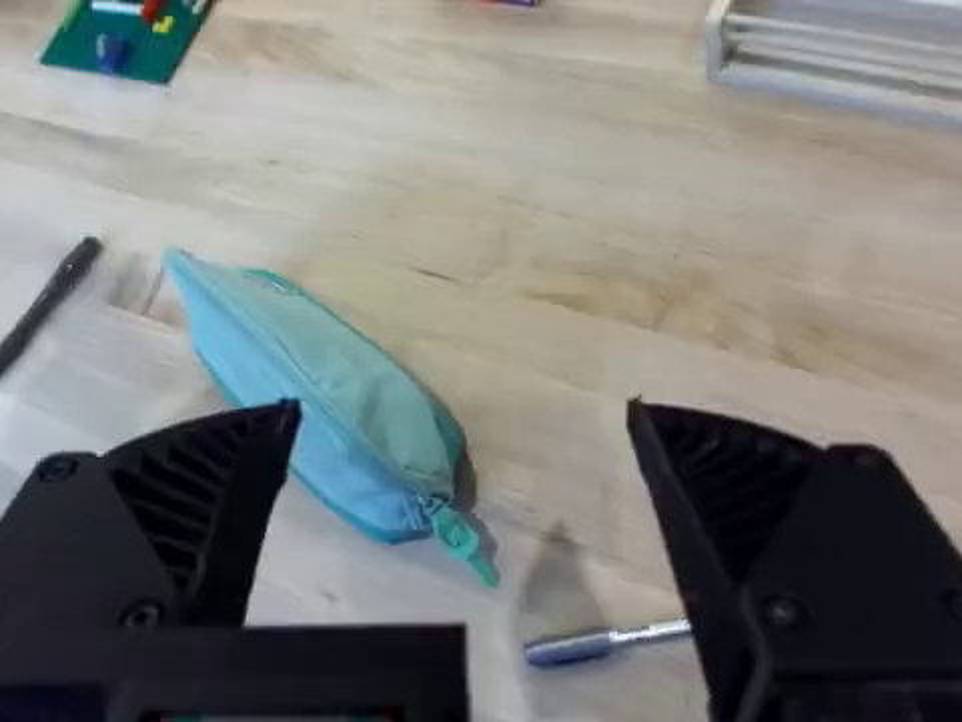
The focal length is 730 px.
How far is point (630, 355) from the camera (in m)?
0.430
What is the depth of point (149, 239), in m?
0.572
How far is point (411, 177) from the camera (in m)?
0.521
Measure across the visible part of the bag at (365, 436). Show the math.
Actual span ≈ 25.3 cm
Opposite edges: (163, 263), (493, 546)
Span in pixels = √((493 − 163)² + (546 − 263)²) = 435 px
